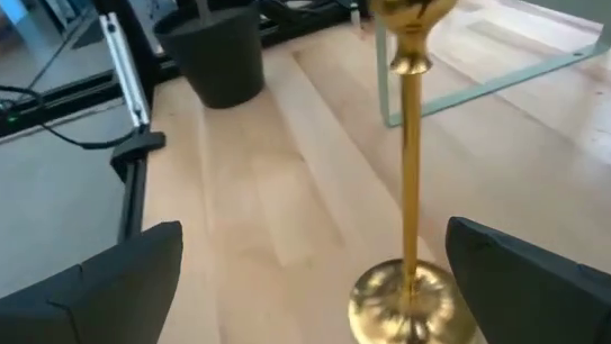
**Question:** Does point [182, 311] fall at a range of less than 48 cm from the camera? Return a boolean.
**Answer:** true

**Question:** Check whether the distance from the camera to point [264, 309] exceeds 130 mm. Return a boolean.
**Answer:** true

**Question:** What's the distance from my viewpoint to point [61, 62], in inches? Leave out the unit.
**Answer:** 126.9

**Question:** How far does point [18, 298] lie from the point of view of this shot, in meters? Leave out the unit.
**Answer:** 0.058

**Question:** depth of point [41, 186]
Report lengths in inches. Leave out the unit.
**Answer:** 73.5

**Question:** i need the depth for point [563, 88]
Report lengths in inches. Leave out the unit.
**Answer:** 12.9

